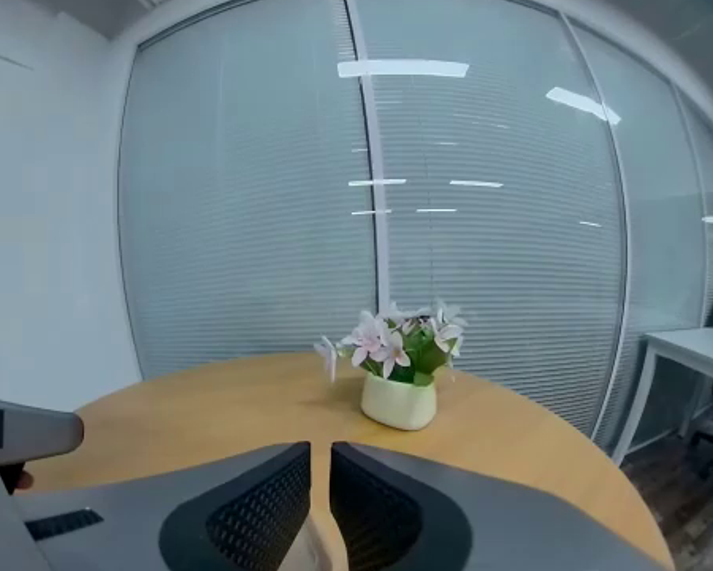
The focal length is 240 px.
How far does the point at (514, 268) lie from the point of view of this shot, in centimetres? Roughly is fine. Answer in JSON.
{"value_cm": 75}
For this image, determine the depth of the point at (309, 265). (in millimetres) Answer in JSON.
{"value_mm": 749}
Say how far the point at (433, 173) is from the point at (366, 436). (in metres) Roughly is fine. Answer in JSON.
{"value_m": 0.75}
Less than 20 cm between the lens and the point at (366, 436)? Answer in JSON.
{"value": false}
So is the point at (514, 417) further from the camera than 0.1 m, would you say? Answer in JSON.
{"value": true}
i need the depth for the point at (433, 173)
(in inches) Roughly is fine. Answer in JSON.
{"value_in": 29}
